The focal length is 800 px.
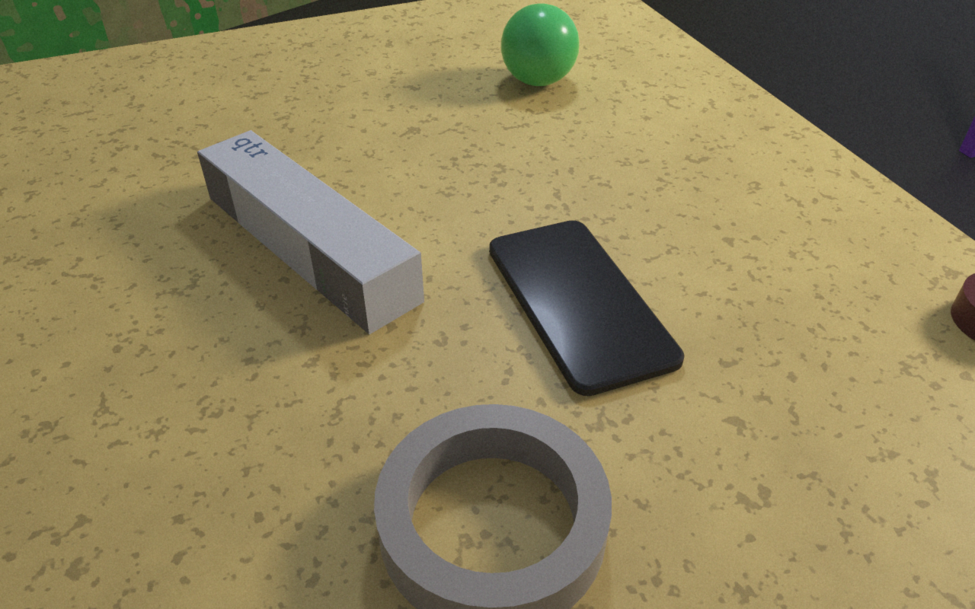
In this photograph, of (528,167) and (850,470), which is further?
(528,167)

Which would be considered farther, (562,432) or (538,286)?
(538,286)

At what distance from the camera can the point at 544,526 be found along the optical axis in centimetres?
37.2

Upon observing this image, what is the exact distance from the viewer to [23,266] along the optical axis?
0.511 m

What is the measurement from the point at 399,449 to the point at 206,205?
28.0 centimetres

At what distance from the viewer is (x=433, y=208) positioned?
0.559 metres

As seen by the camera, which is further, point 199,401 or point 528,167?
point 528,167

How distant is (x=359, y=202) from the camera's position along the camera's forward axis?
56.4 cm

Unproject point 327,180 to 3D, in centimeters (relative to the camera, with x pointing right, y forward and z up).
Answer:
(-11.7, 58.4, 9.1)

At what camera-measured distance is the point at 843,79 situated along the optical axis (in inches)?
104.70

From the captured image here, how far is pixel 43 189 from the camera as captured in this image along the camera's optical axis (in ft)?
1.887

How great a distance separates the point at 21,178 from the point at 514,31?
39.3 centimetres

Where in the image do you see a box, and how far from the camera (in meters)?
(314, 231), 0.473 meters

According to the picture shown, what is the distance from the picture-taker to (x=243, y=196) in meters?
0.513

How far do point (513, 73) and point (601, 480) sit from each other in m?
0.420

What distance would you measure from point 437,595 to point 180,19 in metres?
2.930

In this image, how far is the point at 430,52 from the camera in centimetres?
74.2

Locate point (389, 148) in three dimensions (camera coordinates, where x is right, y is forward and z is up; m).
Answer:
(-0.076, 0.617, 0.121)
